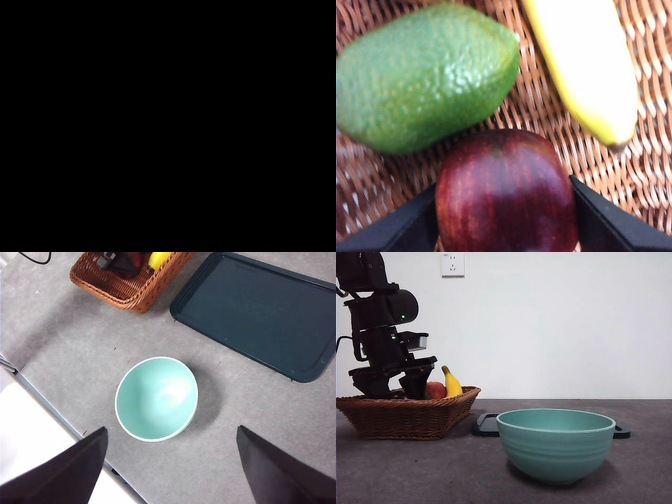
Distance of the tray seen at (257, 312) from the lens? In cm, please.
Answer:
38.1 cm
Next: depth of the point at (64, 291) minus depth of the point at (242, 359). In cm, please.
Answer:
18.3 cm
Could you estimate how far the bowl seen at (156, 398) is from the camera? In cm, please.
Answer:
37.8 cm
Find the distance between the point at (290, 315) and the camera. In cm, please.
Answer:
36.3 cm
What's the as-the-crow-flies distance from the point at (283, 419) to the basket seen at (128, 279)? In cm, please.
Answer:
38.8 cm
